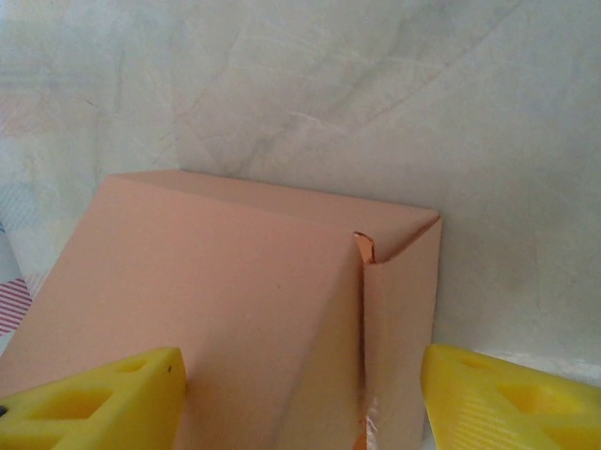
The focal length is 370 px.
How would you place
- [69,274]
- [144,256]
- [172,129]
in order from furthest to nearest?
[172,129], [69,274], [144,256]

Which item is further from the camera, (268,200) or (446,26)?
(268,200)

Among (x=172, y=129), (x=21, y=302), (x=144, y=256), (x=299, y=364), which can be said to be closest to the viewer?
(x=299, y=364)

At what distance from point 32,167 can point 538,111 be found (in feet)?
1.562

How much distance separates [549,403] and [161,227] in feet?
0.398

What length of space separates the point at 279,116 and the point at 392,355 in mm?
98

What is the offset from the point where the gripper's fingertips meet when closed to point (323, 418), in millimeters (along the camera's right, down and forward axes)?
(5, 12, -3)

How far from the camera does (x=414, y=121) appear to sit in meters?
0.112

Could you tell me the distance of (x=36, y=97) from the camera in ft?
1.101

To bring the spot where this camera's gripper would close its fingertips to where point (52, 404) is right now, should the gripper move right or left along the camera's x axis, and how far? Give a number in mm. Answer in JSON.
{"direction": "left", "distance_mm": 47}

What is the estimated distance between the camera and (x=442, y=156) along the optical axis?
0.359 ft

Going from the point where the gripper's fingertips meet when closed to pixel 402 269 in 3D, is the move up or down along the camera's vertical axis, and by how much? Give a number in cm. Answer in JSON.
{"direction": "up", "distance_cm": 2.4}

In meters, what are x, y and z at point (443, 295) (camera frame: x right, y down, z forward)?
(0.049, 0.023, 0.122)

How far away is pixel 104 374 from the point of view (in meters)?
0.076

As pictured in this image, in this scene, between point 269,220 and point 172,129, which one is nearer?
point 269,220

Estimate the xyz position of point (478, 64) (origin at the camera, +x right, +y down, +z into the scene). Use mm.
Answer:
(48, -43, 97)

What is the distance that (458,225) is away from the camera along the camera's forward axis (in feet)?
0.368

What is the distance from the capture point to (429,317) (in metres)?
0.121

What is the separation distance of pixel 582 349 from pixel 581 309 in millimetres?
12

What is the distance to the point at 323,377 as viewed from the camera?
3.44 inches

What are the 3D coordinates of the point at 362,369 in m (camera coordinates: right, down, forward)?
(0.018, 0.039, 0.101)

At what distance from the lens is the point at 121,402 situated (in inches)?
2.57

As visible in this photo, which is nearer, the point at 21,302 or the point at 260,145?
the point at 260,145

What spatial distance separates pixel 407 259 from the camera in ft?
0.314

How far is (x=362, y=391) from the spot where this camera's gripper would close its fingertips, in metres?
0.022

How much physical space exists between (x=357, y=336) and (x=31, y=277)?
2.158ft

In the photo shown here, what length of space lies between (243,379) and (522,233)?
0.274 ft
